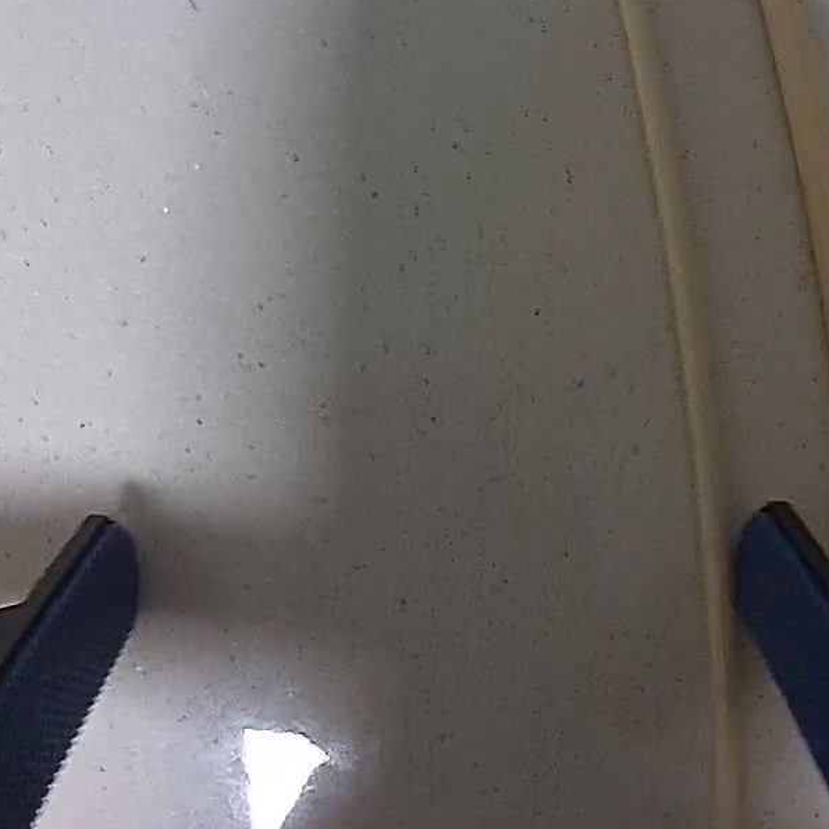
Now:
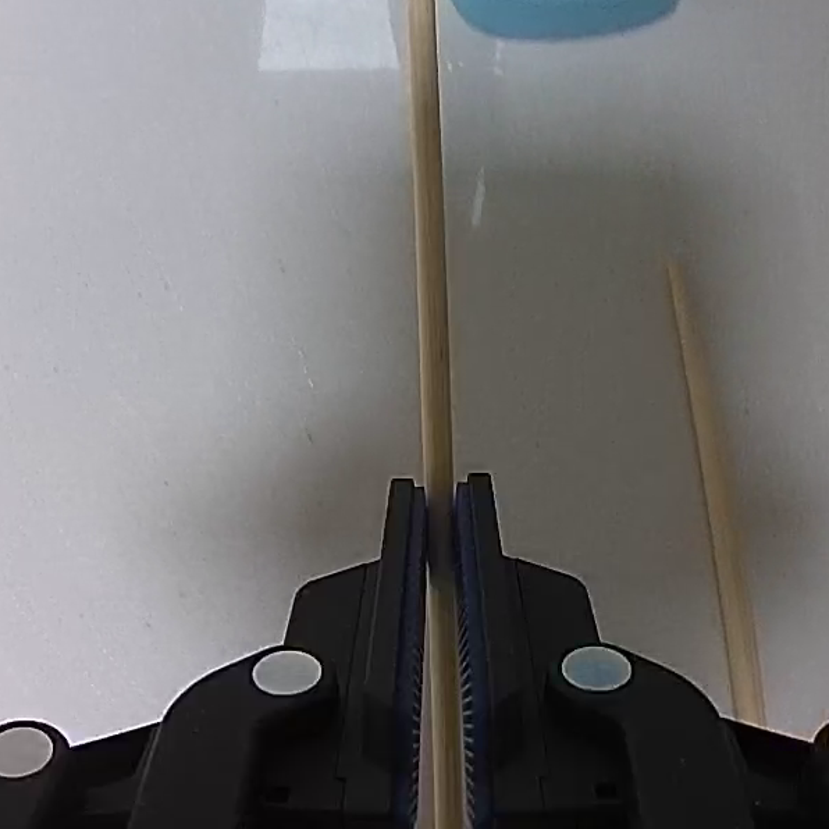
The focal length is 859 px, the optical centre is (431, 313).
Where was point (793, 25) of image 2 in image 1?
out of view
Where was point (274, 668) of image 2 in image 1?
on the gripper
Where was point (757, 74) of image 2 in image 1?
out of view
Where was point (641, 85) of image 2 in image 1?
out of view
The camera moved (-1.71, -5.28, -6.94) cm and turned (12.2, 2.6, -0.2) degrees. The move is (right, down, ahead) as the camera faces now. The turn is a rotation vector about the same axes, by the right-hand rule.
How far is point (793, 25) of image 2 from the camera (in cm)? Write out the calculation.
Match in image 1: out of view, so can't triangulate
Depth ~ 27.4 cm
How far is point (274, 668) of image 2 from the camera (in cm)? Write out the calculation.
Match in image 1: it moves with the camera, so can't triangulate
Depth ~ 7.6 cm
